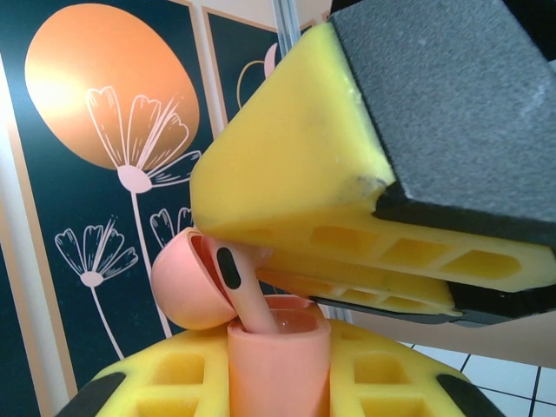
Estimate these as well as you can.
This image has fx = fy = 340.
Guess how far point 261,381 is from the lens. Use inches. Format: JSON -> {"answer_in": 2.6}
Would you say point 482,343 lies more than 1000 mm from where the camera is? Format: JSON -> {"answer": false}
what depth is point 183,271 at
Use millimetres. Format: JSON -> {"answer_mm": 78}
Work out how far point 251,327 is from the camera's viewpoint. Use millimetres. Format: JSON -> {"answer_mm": 72}
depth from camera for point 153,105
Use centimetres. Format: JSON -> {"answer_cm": 57.2}
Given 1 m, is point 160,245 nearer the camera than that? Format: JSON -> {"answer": true}
